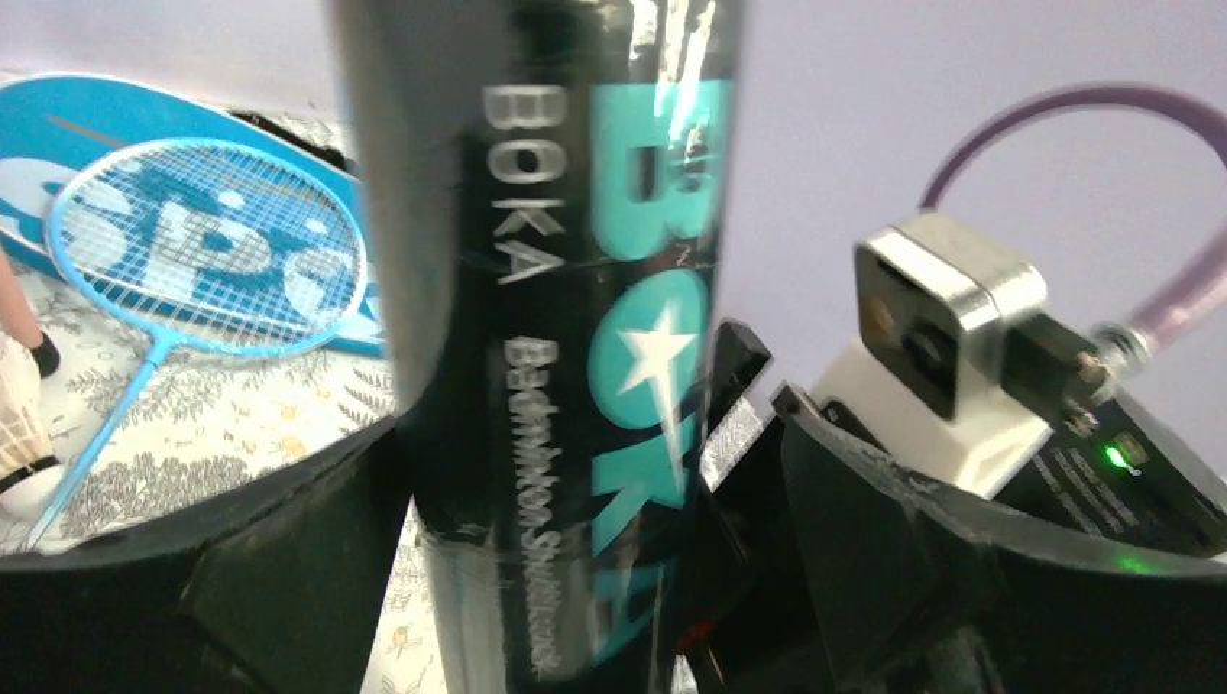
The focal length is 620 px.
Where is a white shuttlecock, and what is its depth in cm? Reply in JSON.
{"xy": [32, 469], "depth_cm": 29.7}
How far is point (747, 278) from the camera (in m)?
0.812
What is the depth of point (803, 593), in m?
0.166
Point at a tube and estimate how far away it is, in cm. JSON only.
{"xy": [543, 107], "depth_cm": 8.0}
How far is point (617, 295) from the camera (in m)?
0.094
